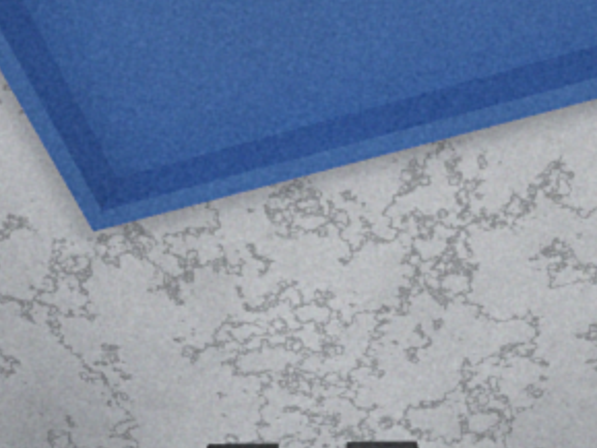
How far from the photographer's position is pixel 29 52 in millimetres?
277

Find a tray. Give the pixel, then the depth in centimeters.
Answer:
[288, 44], 28.4 centimeters

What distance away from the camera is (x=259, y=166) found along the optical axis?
28.4cm

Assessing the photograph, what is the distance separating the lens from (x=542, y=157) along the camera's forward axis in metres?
0.30

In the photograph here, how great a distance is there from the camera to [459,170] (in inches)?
12.15

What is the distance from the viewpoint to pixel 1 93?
11.96 inches
